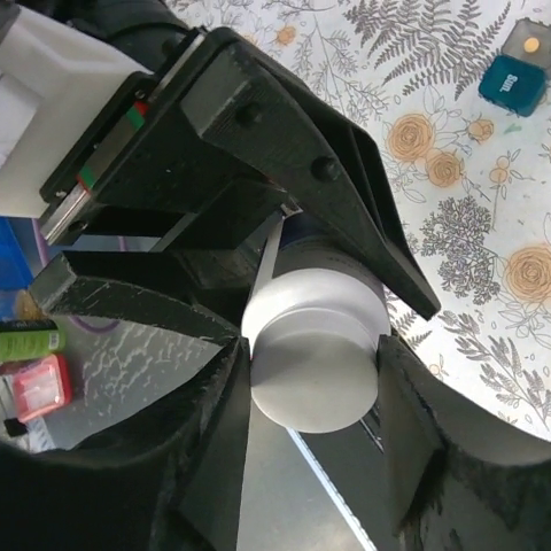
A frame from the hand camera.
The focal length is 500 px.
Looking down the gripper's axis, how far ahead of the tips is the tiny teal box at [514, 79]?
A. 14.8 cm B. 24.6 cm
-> B
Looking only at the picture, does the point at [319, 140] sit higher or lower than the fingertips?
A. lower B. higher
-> B
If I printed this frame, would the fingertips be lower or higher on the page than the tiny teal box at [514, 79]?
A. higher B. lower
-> B
